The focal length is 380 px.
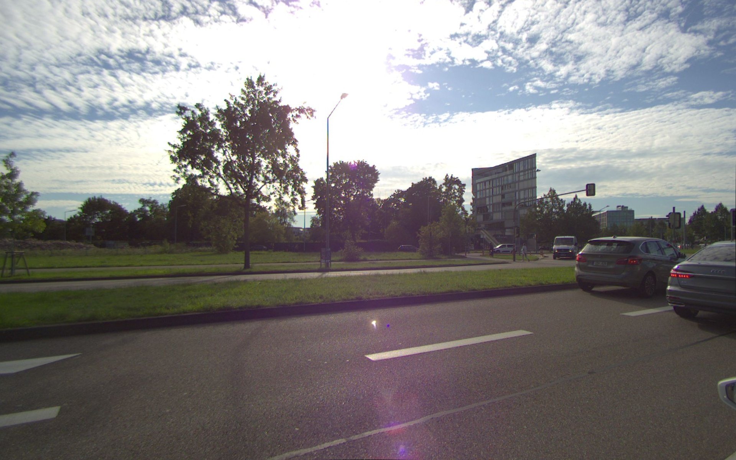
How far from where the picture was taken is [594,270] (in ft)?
34.1

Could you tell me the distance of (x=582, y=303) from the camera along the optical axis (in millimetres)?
8529

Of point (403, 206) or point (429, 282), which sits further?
point (403, 206)

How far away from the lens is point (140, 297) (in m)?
7.53

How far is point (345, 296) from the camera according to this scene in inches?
317

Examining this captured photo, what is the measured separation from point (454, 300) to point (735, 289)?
4.81m

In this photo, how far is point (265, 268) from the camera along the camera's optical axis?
2100cm

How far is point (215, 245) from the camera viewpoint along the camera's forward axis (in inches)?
2256

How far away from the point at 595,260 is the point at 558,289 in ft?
4.00

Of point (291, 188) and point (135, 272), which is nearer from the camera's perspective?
point (135, 272)

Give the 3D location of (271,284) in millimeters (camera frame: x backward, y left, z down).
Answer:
(-9484, 2507, 1246)

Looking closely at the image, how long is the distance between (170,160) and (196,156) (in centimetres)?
138

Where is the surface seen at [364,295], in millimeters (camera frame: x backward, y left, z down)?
(-8162, 139, 1301)

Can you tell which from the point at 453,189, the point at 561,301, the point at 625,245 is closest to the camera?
the point at 561,301

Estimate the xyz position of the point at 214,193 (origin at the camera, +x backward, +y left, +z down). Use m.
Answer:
(-22.69, 9.39, -2.27)

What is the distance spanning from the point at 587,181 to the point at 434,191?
1896 inches

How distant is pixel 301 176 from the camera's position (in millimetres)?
25077

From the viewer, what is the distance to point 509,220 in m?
36.8

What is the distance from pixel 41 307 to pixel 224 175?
50.5 ft

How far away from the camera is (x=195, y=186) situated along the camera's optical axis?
70.8 ft

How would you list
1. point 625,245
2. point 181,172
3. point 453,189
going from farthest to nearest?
point 453,189 > point 181,172 > point 625,245

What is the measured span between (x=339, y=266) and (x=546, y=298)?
15.4 meters

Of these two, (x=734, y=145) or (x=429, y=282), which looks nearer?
(x=429, y=282)
